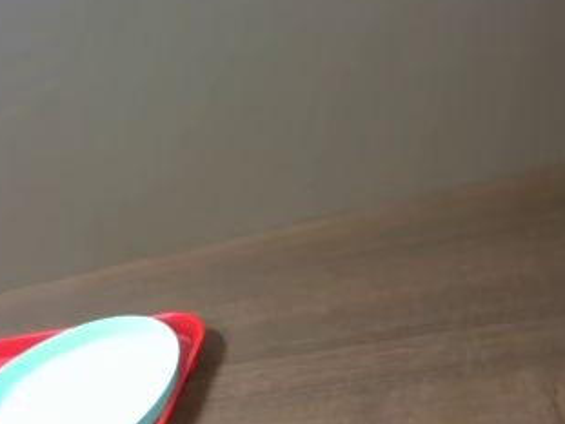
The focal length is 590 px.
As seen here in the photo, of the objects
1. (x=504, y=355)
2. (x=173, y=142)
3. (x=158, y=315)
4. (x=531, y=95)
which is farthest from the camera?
(x=173, y=142)

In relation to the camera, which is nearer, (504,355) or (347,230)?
(504,355)

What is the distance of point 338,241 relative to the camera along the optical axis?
567mm

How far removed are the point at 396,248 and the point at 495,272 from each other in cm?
9.8

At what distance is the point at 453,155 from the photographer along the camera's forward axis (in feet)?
1.915

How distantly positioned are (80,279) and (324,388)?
15.51 inches

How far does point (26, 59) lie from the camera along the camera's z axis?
59.2cm

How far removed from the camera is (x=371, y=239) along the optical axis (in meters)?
0.552

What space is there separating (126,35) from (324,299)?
0.315 metres

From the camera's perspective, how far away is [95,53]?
581mm

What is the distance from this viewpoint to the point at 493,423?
313 millimetres

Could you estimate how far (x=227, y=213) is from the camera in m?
0.637

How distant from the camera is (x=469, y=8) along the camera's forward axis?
52.7 cm

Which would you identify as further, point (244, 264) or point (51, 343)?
point (244, 264)

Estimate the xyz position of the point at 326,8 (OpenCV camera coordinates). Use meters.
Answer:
(0.040, -0.183, 0.541)

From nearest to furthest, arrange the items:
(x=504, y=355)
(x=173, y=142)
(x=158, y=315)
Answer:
(x=504, y=355)
(x=158, y=315)
(x=173, y=142)

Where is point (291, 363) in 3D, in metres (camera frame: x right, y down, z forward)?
(0.007, 0.108, 0.416)

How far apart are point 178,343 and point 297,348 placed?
9.2 cm

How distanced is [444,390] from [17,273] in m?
0.546

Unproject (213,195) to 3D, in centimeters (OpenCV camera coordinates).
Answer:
(-7.3, -1.7, 63.1)

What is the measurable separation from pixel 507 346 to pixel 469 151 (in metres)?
0.261

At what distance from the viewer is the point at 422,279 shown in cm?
46.4

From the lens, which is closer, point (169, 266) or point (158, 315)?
point (158, 315)
